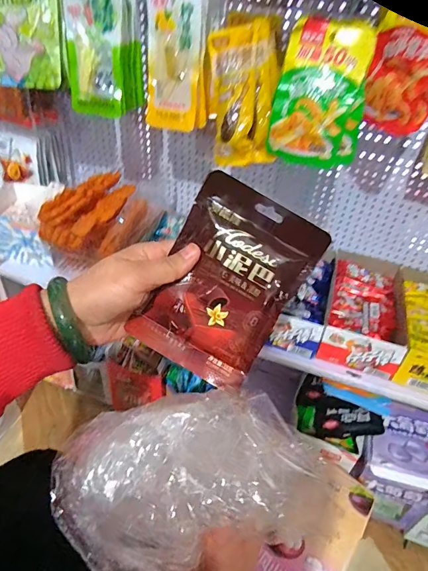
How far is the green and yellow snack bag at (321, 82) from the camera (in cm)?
50.5
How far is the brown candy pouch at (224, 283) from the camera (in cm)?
32.6
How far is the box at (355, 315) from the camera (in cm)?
70.5
